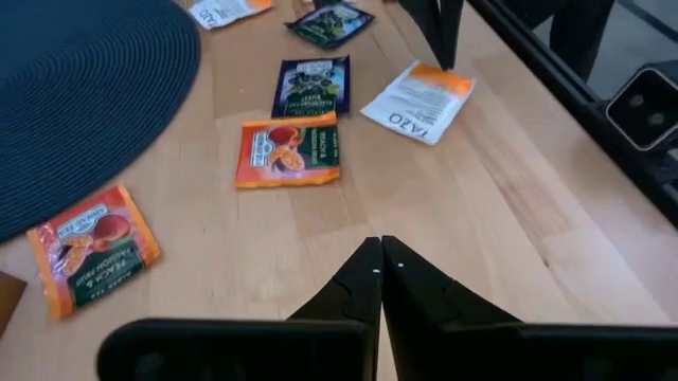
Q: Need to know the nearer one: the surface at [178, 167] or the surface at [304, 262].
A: surface at [304, 262]
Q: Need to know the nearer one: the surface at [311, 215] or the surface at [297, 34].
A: surface at [311, 215]
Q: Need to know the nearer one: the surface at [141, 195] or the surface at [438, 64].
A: surface at [141, 195]
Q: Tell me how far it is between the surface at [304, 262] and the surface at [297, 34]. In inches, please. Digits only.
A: 10
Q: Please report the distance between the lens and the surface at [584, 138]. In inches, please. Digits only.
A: 10
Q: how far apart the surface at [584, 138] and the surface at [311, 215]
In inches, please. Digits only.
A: 8
